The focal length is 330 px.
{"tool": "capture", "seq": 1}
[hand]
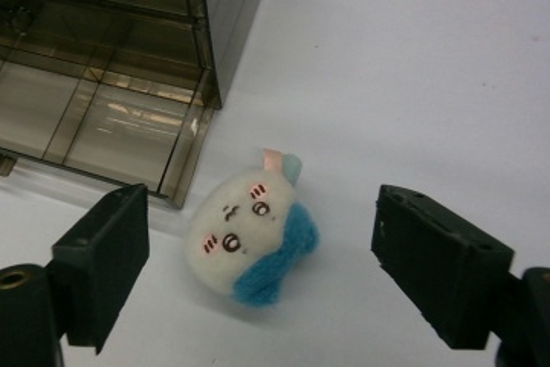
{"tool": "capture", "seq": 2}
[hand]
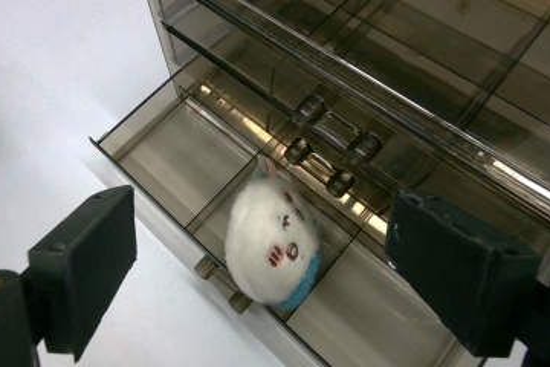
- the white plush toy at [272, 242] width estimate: 2 inches
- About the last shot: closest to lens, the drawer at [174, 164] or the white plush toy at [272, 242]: The white plush toy
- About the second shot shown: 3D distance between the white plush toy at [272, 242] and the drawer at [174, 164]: 4 inches
